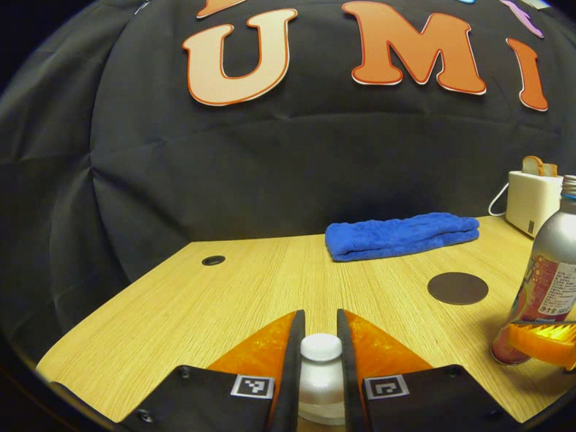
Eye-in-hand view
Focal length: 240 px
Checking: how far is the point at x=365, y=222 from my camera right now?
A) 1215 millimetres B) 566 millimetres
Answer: B)
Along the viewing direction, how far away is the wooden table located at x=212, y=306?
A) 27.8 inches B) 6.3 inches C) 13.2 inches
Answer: C)
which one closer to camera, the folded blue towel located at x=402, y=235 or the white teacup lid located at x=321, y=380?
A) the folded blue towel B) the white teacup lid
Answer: B)
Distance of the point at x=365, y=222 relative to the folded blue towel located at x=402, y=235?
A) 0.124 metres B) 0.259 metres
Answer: A)
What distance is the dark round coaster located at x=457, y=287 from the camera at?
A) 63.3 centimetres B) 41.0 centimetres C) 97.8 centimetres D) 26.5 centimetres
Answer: D)
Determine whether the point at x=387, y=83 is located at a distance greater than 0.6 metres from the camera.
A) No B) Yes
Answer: A)
